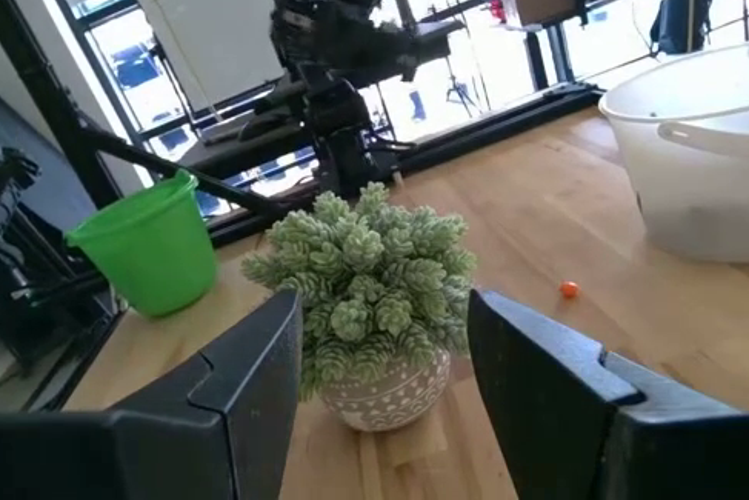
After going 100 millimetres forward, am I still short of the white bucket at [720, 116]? yep
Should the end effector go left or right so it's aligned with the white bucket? right
